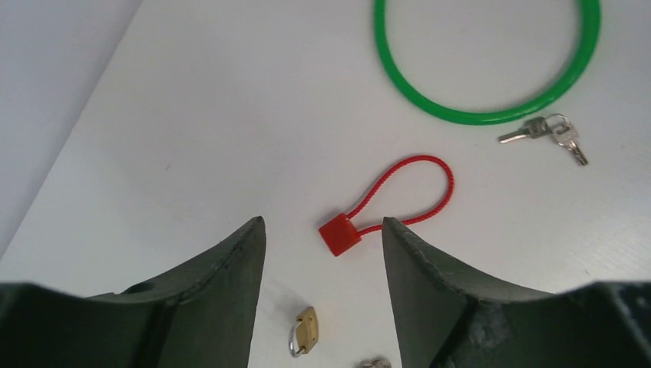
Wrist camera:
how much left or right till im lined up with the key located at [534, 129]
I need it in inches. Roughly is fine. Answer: From here, 7 in to the right.
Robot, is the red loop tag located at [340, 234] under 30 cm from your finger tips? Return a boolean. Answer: true
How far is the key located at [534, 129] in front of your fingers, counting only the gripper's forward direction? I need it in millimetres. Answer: Approx. 144 mm.
